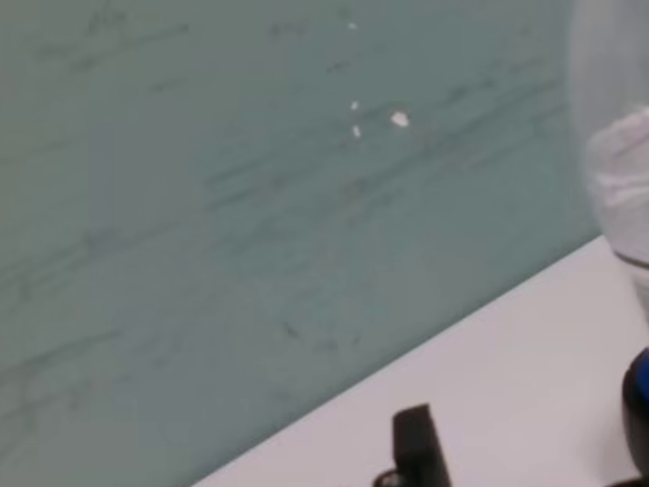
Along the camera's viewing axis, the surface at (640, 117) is 22.4 centimetres out.
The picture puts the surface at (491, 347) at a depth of 49.7 centimetres.
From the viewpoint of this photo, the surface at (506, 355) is 48.3 centimetres away.
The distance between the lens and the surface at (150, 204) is 47.1 centimetres.
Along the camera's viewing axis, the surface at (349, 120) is 50.0 centimetres out.
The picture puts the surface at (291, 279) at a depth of 50.4 centimetres.
